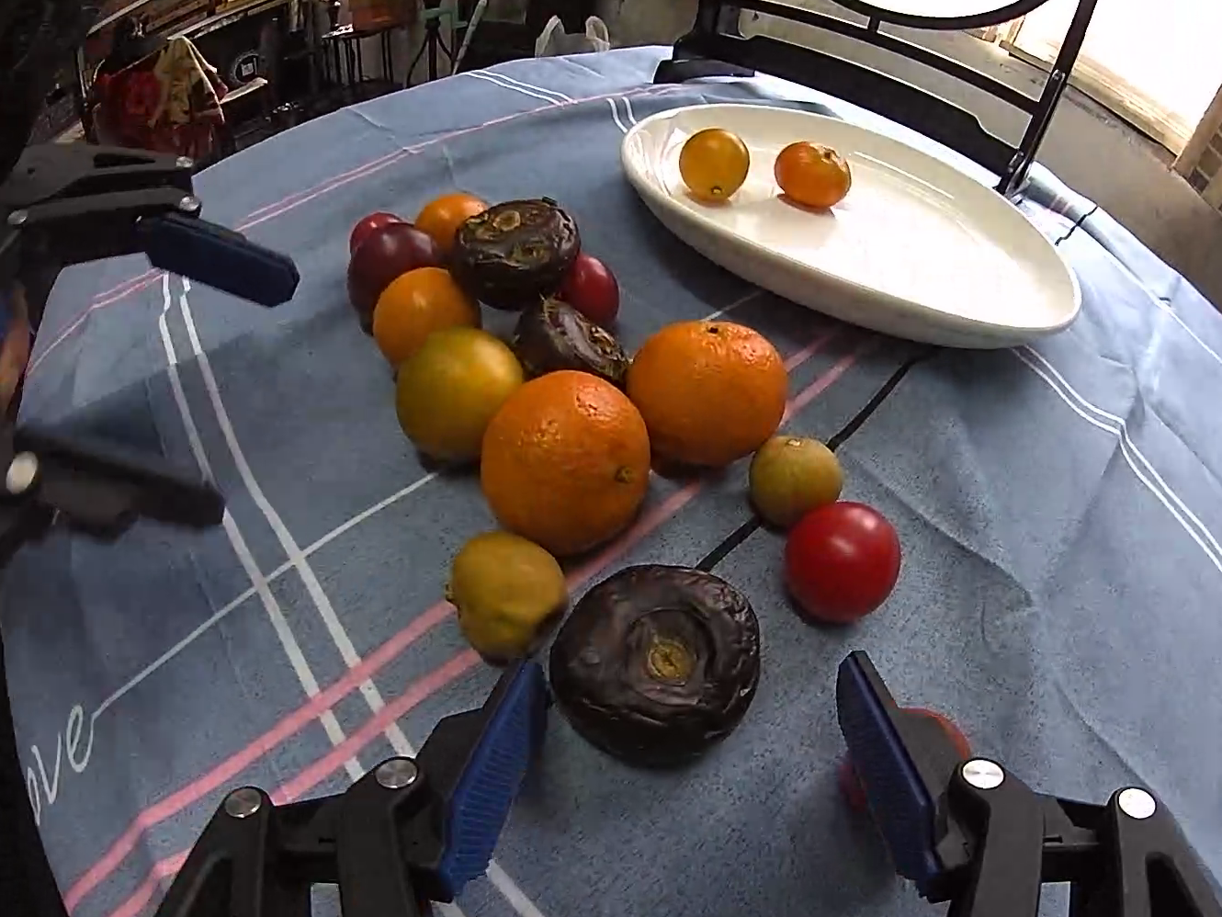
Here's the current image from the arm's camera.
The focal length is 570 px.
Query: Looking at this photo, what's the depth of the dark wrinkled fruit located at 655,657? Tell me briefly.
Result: Roughly 11.1 cm from the viewpoint.
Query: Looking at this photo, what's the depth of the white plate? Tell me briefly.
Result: Roughly 26.8 cm from the viewpoint.
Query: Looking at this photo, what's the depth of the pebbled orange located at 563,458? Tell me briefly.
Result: Roughly 12.3 cm from the viewpoint.
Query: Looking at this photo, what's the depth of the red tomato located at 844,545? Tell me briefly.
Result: Roughly 13.3 cm from the viewpoint.
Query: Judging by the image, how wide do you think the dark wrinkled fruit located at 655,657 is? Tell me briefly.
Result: About 4.2 cm.
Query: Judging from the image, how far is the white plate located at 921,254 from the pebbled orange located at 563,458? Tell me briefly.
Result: About 24.9 cm, straight-line.
